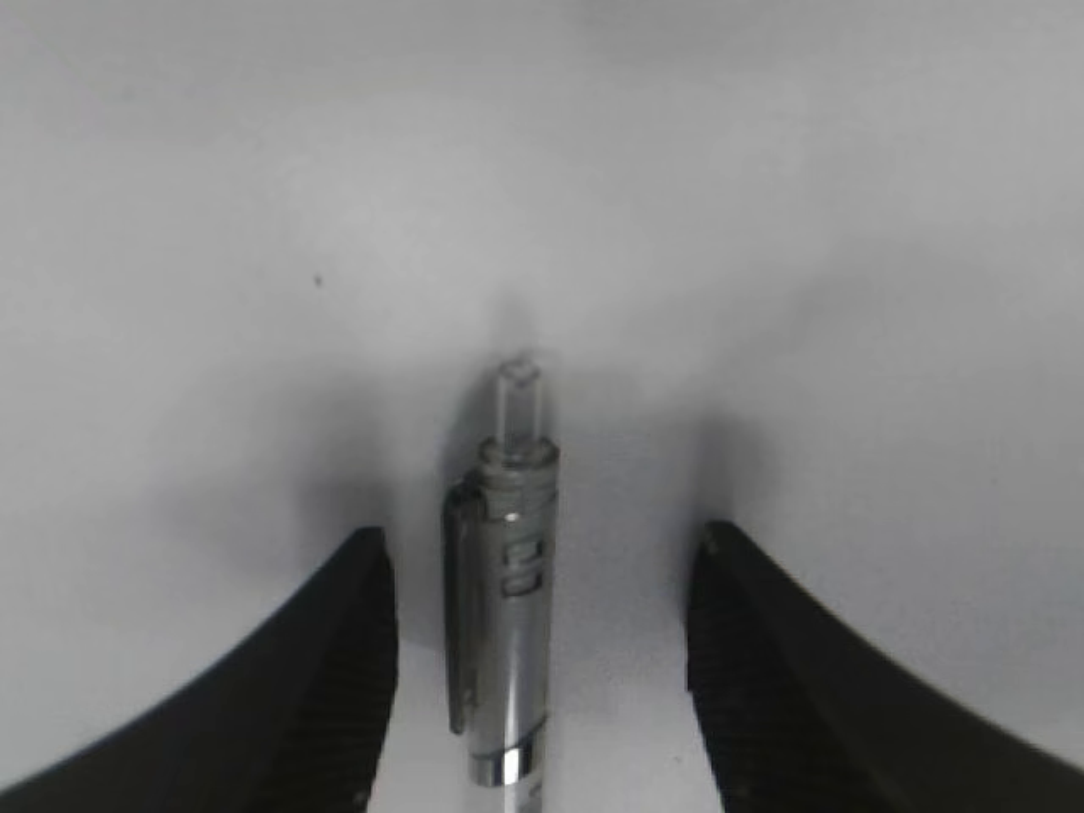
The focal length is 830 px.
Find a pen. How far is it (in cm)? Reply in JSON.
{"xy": [510, 629], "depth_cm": 11.5}
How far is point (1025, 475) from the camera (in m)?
0.112
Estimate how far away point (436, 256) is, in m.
0.107
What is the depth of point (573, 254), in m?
0.106
